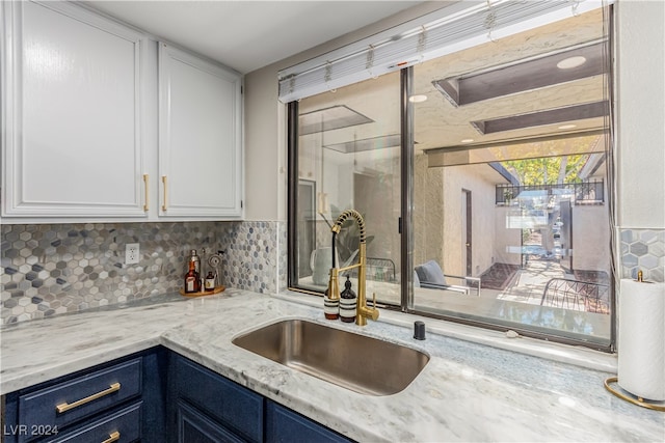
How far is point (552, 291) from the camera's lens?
1207mm

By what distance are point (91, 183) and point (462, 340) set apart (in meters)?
1.68

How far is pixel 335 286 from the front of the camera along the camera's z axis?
4.79 feet

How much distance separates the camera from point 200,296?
6.07ft

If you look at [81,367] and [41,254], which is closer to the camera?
[81,367]

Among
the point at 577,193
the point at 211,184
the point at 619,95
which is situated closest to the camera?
the point at 619,95

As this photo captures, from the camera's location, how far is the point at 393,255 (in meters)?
1.54

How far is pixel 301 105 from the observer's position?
187 centimetres

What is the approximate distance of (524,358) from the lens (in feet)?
3.47

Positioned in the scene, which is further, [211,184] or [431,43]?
[211,184]

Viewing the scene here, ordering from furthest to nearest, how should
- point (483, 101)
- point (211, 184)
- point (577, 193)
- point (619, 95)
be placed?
point (211, 184) > point (483, 101) > point (577, 193) > point (619, 95)

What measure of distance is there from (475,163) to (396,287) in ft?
2.31

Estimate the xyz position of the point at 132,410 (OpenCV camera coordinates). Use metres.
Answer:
(-0.77, 0.73, 1.18)

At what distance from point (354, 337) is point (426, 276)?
48cm

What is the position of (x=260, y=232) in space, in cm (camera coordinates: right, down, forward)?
(-46, 7, 193)

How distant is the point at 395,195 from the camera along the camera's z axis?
5.01 ft

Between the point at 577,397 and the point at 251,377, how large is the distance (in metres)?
0.92

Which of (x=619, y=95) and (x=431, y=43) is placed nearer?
(x=619, y=95)

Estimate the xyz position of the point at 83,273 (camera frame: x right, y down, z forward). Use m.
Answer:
(-1.28, 0.27, 1.56)

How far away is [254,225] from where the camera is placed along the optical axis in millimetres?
1962

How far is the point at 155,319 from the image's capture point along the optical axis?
1.44m

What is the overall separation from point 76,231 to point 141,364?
821 mm

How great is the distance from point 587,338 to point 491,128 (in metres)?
0.90
